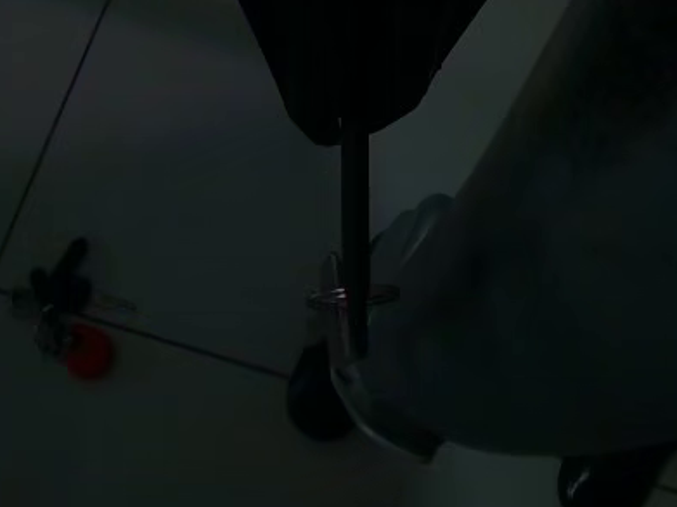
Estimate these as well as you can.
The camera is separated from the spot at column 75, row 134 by 611 mm.
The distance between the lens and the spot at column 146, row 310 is 576 mm.
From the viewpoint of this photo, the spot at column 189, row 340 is 575 mm away.
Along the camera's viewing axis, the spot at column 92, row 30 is 642 mm out.
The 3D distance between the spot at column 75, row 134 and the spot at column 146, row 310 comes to 181 mm.
